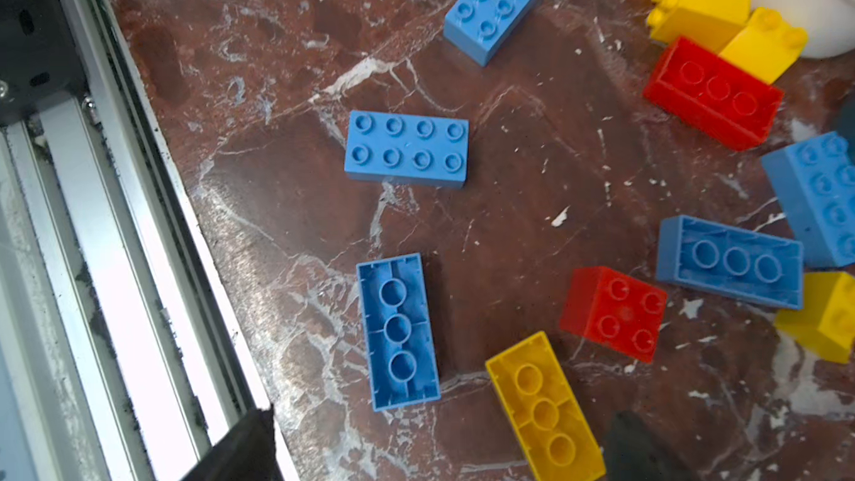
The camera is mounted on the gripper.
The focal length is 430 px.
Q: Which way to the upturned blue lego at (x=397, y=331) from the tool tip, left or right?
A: It's left for the upturned blue lego at (x=397, y=331).
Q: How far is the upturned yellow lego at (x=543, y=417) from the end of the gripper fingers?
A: The fingertips are 12.9 cm from the upturned yellow lego at (x=543, y=417).
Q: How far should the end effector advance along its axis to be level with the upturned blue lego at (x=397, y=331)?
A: About 9.6 cm along the axis.
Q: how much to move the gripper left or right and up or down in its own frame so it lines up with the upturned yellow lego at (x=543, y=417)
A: To line the gripper up with the upturned yellow lego at (x=543, y=417) in its own frame, it should move 5.0 cm right and 9.4 cm down.
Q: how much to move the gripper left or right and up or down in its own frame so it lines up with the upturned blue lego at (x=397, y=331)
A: Aligning the claw with the upturned blue lego at (x=397, y=331) in the gripper's frame takes 2.0 cm left and 6.6 cm down.
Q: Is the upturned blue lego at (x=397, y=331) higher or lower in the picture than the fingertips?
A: The upturned blue lego at (x=397, y=331) is higher in the picture.
